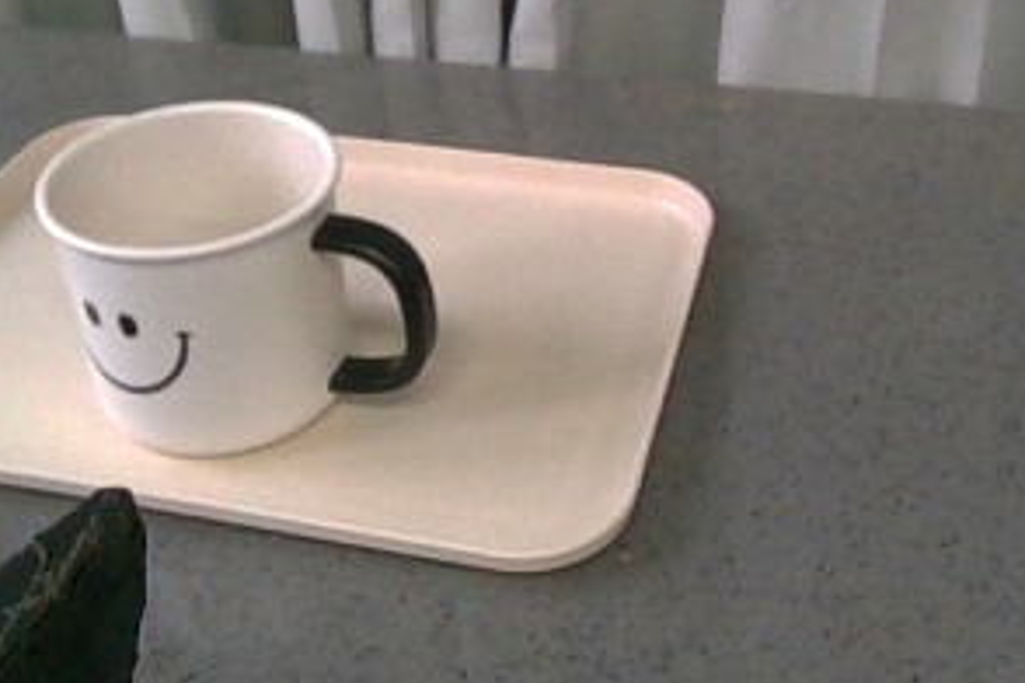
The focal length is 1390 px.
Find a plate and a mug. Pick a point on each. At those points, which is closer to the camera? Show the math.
Plate: at (535, 388), depth ~ 48.2 cm
Mug: at (193, 280), depth ~ 40.2 cm
Depths: 40.2 < 48.2
Closer to the camera: mug
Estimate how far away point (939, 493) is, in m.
0.44
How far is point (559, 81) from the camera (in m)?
0.69
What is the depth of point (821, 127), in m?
0.65
